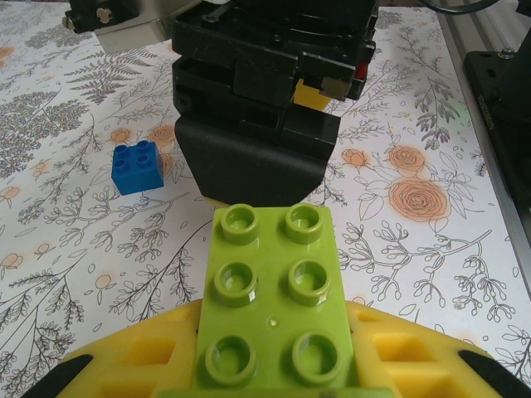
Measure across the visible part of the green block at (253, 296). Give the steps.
Real span ≈ 3.2 cm
Edges: (204, 297), (343, 295)
Apparent span = √((343 - 204)² + (297 - 295)²) = 139 px
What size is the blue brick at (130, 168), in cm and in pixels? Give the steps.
Real span ≈ 3.4 cm
Edges: (112, 172), (160, 162)
Apparent span = √((160 - 112)² + (172 - 162)²) = 49 px
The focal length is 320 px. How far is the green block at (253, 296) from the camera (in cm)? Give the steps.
Depth = focal length × real span / apparent span = 320 × 3.2 / 139 = 7.4 cm
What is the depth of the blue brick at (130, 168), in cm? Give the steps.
Depth = focal length × real span / apparent span = 320 × 3.4 / 49 = 22.2 cm
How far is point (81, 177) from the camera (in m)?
0.253
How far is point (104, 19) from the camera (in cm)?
13.3
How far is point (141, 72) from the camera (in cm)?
35.8
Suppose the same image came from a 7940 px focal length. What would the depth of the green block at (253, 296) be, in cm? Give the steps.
Depth = focal length × real span / apparent span = 7940 × 3.2 / 139 = 182.8 cm
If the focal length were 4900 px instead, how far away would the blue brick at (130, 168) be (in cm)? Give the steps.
Depth = focal length × real span / apparent span = 4900 × 3.4 / 49 = 340.0 cm
